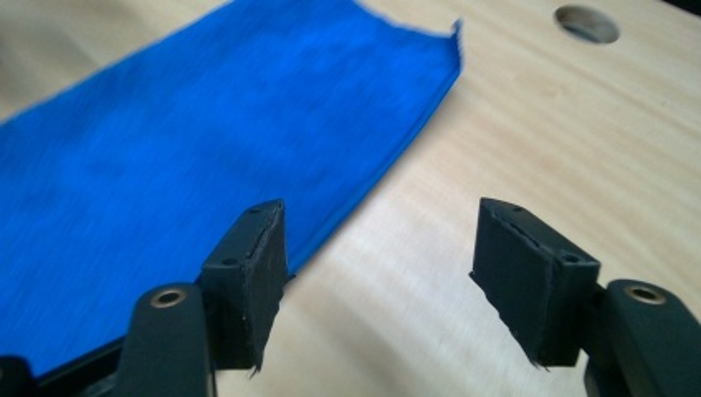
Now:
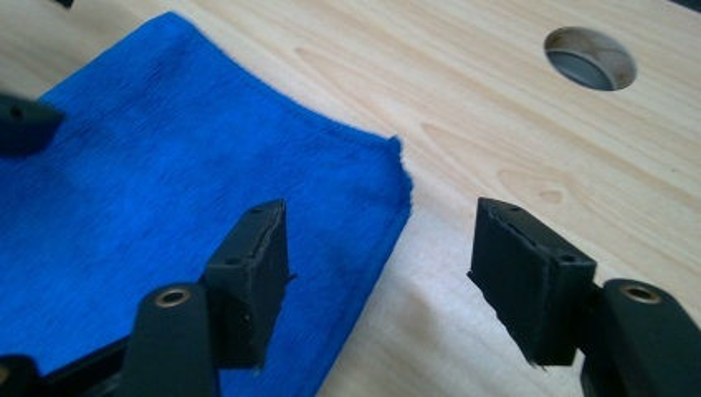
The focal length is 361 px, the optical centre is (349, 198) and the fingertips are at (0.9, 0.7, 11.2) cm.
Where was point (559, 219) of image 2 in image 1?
[554, 106]
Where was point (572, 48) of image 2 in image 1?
[577, 23]
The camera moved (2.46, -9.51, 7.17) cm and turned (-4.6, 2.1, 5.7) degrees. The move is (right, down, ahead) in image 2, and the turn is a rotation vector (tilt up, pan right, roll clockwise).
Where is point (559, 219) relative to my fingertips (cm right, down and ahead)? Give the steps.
Same point in image 1: (554, 106)
Lens distortion: small
Corrected for the turn = (554, 106) rotated by (4.6, -2.1, -5.7) degrees = (530, 57)
Shift in y = 57 − 219 = -162 px
Pixels from centre = 57 − 198 = -141 px
Depth = (focal length × move down − pixels from centre × move ahead) ÷ shift = (361 × (-9.51) − (-141) × 7.17) ÷ (-162) = (-3433.11 − (-1010.97)) ÷ (-162) = -2422.14 ÷ (-162) = 15.0 cm
Right of the camera = (x − centre x) × depth ÷ focal length = (559 − 349) × 15.0 ÷ 361 = 8.7 cm
Down from the camera = (y − centre y) × depth ÷ focal length = (219 − 198) × 15.0 ÷ 361 = 0.9 cm
Offset = (right, down, depth) − fingertips = (8.7, 0.9, 15.0) − (0.9, 0.7, 11.2) = (7.8, 0.2, 3.8) cm
Between the fingers? no
